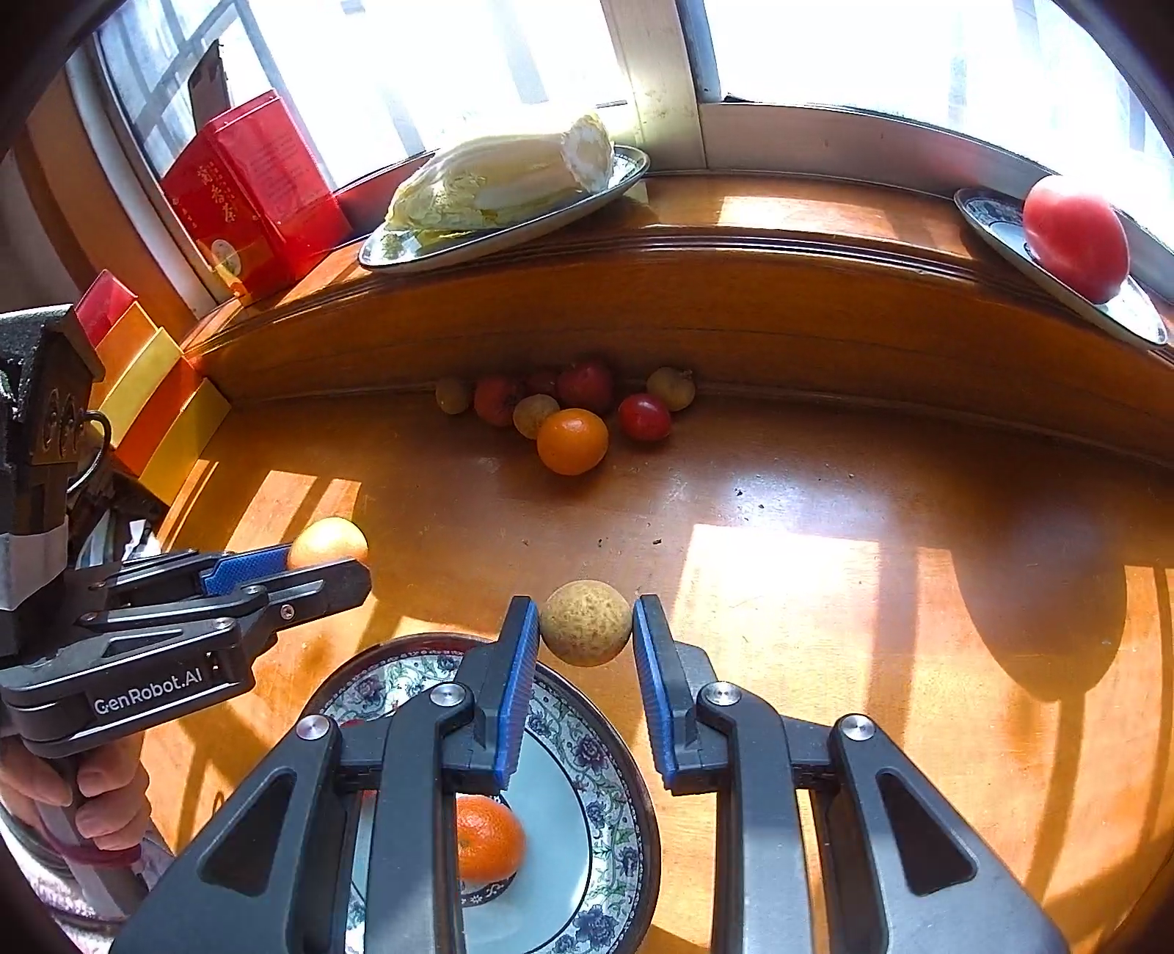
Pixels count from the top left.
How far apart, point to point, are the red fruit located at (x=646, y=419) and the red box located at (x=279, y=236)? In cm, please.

35.0 centimetres

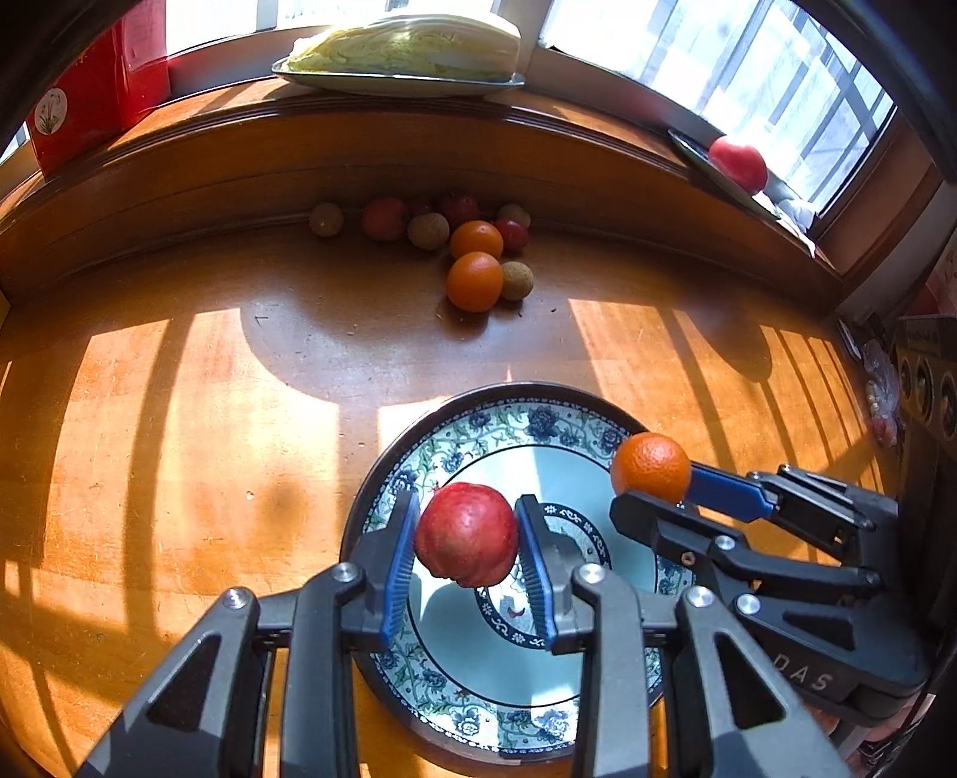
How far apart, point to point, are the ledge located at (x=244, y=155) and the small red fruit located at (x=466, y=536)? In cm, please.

25.6 centimetres

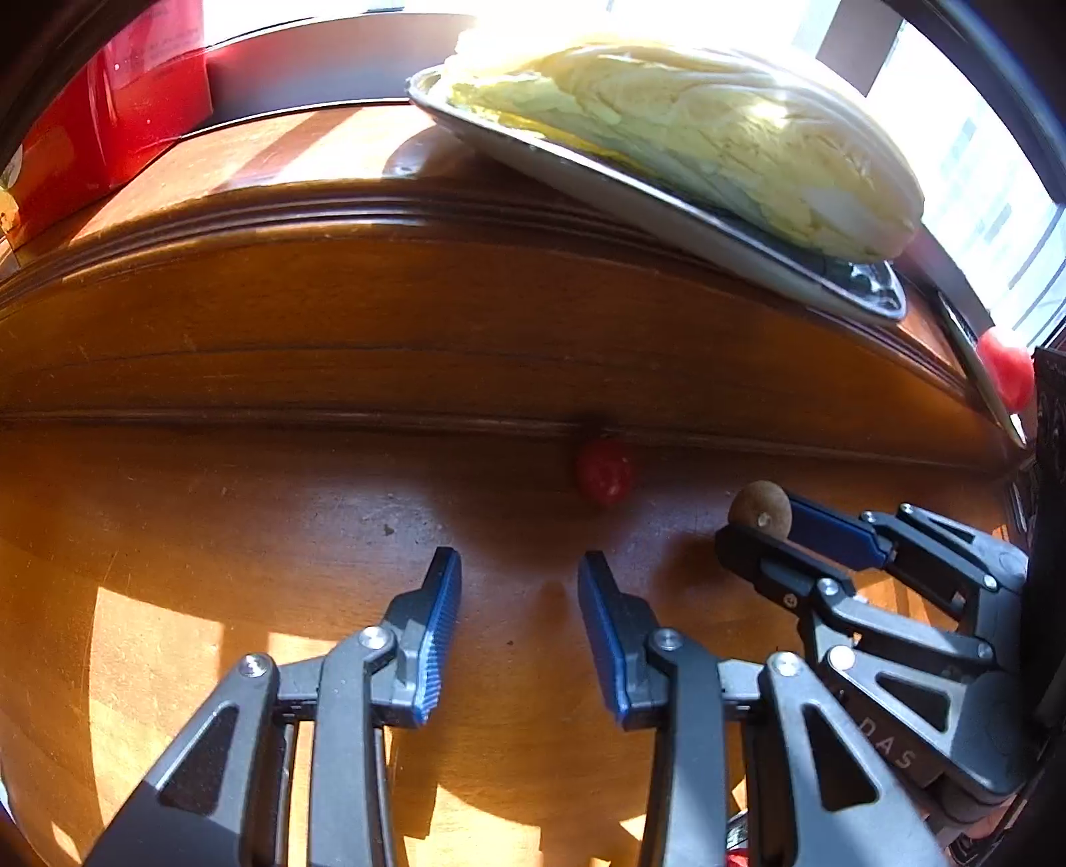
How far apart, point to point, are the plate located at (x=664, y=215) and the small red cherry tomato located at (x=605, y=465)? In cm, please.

10.2 centimetres

